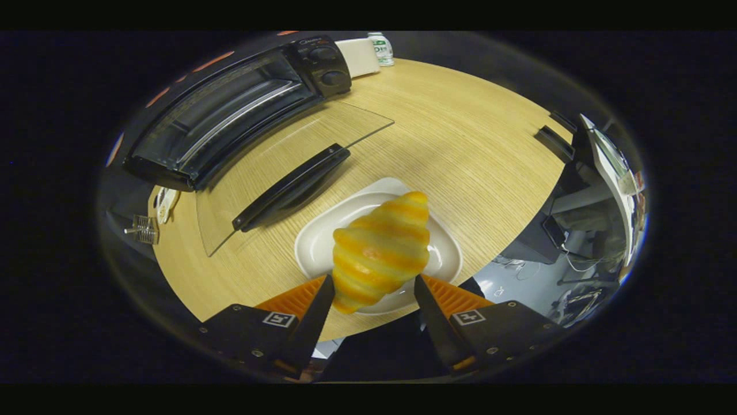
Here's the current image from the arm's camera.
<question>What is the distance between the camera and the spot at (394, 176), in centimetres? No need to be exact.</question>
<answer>20 cm.</answer>
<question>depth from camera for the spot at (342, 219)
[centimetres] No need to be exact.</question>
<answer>20 cm.</answer>
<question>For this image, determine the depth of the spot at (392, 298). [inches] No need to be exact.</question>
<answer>6 in.</answer>
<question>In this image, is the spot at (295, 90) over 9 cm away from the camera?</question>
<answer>Yes.</answer>
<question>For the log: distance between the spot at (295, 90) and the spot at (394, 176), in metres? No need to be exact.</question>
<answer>0.22 m.</answer>
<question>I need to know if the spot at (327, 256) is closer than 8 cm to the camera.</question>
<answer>No.</answer>
